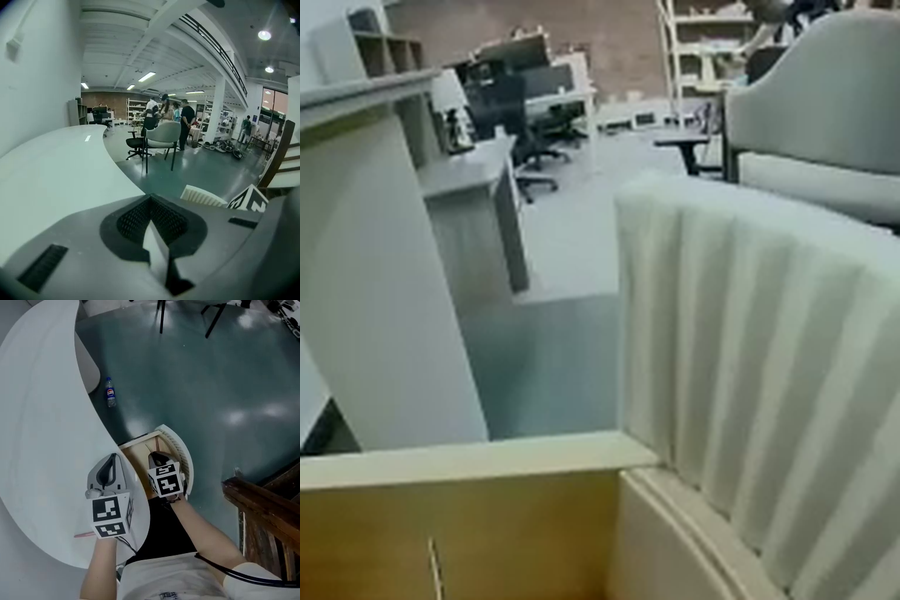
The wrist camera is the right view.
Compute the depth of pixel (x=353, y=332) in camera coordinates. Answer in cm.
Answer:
Approximately 59.6 centimetres.
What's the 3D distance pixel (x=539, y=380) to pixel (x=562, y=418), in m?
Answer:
Around 0.179 metres.
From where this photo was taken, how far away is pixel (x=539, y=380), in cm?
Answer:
I'd say 123.7 centimetres.
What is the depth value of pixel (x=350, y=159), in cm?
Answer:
Maybe 49.6 centimetres.
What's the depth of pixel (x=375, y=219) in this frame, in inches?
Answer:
22.1 inches or so.
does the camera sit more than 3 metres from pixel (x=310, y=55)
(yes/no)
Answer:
no
